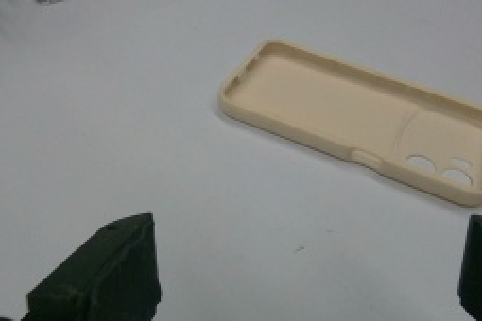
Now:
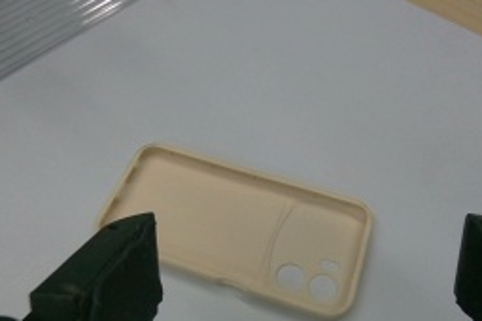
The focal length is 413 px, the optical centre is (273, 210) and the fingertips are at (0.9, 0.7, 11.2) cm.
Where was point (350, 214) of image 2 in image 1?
[478, 125]
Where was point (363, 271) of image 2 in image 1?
out of view
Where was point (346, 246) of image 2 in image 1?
[477, 150]
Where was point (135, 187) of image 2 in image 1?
[255, 75]
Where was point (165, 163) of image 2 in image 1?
[286, 60]
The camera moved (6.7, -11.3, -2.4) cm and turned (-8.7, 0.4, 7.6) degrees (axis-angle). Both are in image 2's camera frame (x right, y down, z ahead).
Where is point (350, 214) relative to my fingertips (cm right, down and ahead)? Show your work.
In image 1: (478, 125)
Lens distortion: small
With the camera's turn undone = (478, 125) rotated by (8.7, -0.4, -7.6) degrees = (467, 30)
Disparity in y = 30 − 214 = -184 px
Pixels from centre = 30 − 210 = -180 px
Depth = (focal length × move down − pixels from centre × move ahead) ÷ disparity = (413 × (-11.3) − (-180) × (-2.4)) ÷ (-184) = (-4666.9 − 432) ÷ (-184) = -5098.9 ÷ (-184) = 27.7 cm
Right of the camera = (x − centre x) × depth ÷ focal length = (350 − 273) × 27.7 ÷ 413 = 5.2 cm
Down from the camera = (y − centre y) × depth ÷ focal length = (214 − 210) × 27.7 ÷ 413 = 0.3 cm
Offset = (right, down, depth) − fingertips = (5.2, 0.3, 27.7) − (0.9, 0.7, 11.2) = (4.3, -0.4, 16.5) cm
Between the fingers? no
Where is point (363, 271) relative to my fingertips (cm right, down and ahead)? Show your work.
In image 1: out of view, so can't triangulate
Depth by eye ≈ 25.5 cm
Right of the camera = (x − centre x) × depth ÷ focal length = (363 − 273) × 25.5 ÷ 413 = 5.6 cm
Down from the camera = (y − centre y) × depth ÷ focal length = (271 − 210) × 25.5 ÷ 413 = 3.8 cm
Offset = (right, down, depth) − fingertips = (5.6, 3.8, 25.5) − (0.9, 0.7, 11.2) = (4.7, 3.1, 14.3) cm
Between the fingers? no
